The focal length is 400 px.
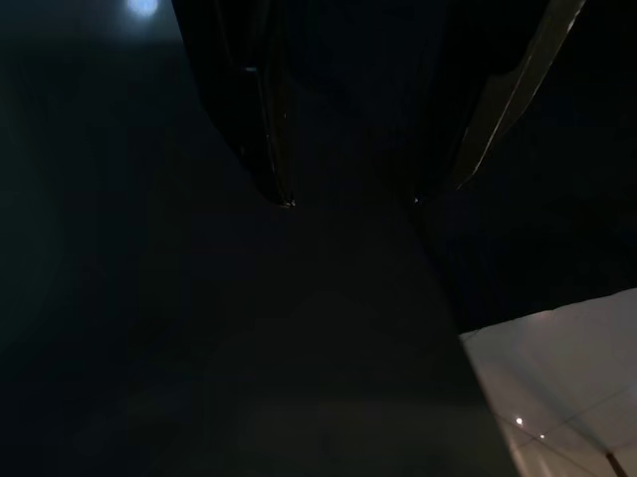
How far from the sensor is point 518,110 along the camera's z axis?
0.07 m

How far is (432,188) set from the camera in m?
0.10

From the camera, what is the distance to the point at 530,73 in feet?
0.22

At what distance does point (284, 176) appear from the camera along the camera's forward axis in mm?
93

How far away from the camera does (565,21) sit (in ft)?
0.22

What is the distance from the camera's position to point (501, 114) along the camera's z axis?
0.07 meters

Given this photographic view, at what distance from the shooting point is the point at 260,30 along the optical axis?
0.215 ft

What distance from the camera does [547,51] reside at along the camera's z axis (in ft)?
0.21

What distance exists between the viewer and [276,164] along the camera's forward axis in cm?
8.8
